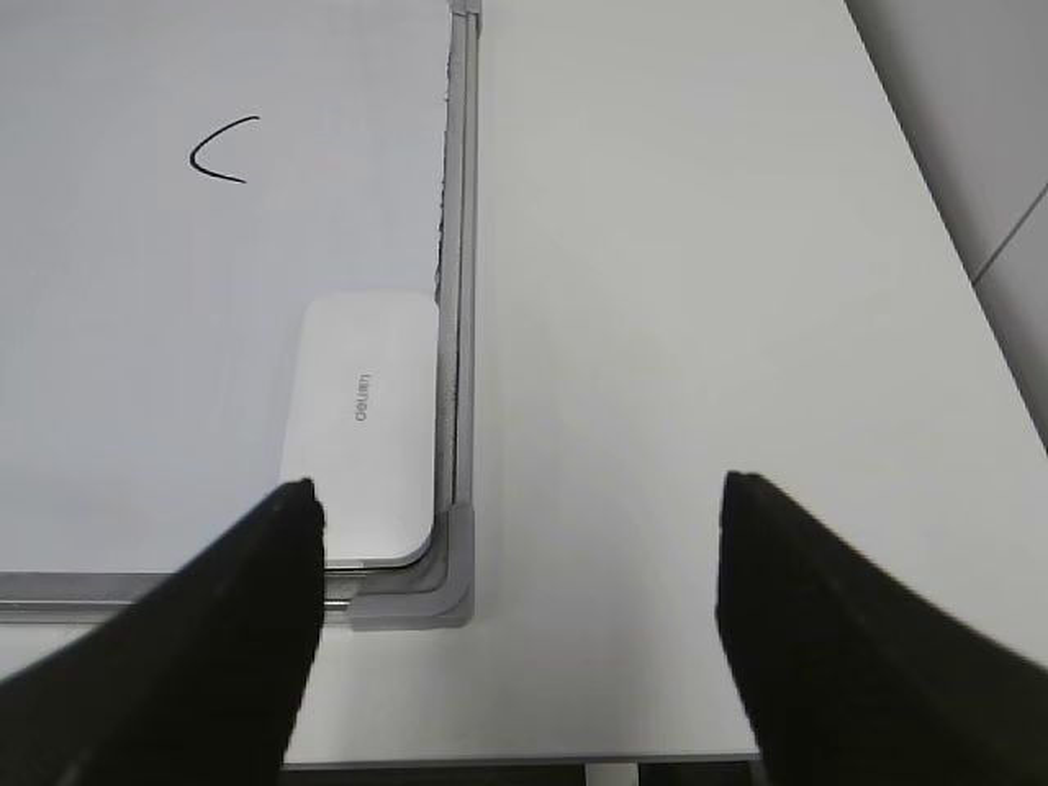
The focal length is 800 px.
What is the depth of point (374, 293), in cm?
38.6
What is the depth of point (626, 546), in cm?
34.0
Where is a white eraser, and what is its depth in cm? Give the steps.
Location: (362, 424)
Endpoints: (286, 426), (435, 430)
Size in the image = sqrt((435 - 286)**2 + (430 - 426)**2) = 149 px
True size ~ 6.4 cm
Distance = focal length * true size / size in the image = 800 * 6.4 / 149 = 34.4 cm
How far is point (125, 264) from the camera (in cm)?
40.3
